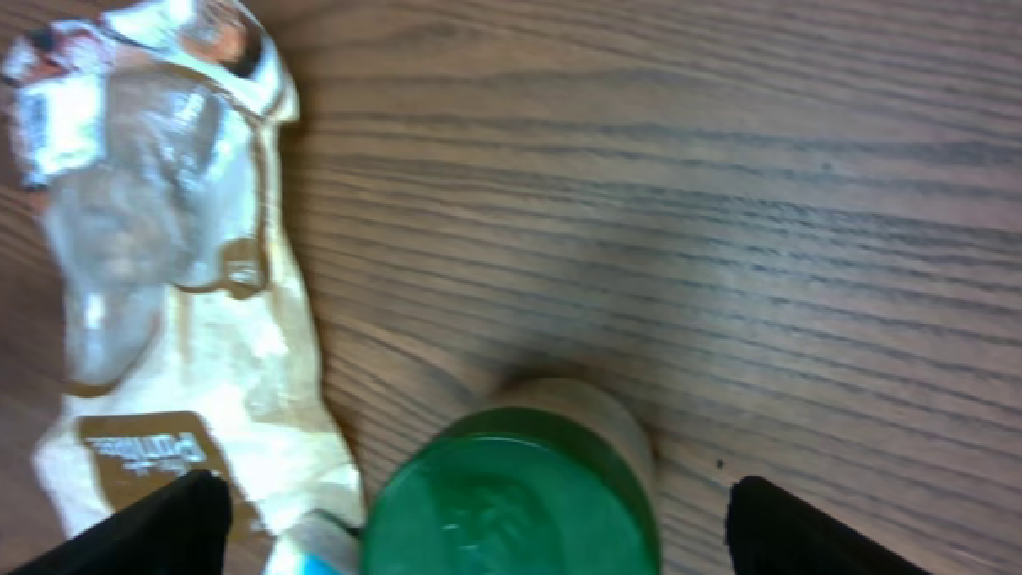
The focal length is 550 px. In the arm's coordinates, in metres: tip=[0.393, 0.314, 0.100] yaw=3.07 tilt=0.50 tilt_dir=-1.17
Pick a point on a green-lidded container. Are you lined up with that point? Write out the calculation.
Green-lidded container: pixel (511, 525)
Going straight down, the gripper lands at: (505, 478)
Gap right in the picture ~ 0.002 m
Gap up in the picture ~ -0.009 m
Picture right, in the arm's axes = (cos(yaw), sin(yaw)) = (cos(3.07), sin(3.07)) = (-0.997, 0.072)
Picture up, in the arm's axes = (-sin(yaw), cos(yaw)) = (-0.072, -0.997)
Move = gap right * picture right + gap up * picture up = 0.002 * (-0.997, 0.072) + (-0.009) * (-0.072, -0.997) = (-0.001, 0.009) m
Goal = tip + move = (0.393, 0.314) + (-0.001, 0.009) = (0.392, 0.323) m
Length of the move = sqrt((-0.001)**2 + 0.009**2) = 0.009 m
Lined up (within 0.02 m)? 0.009 < 0.02, so yes
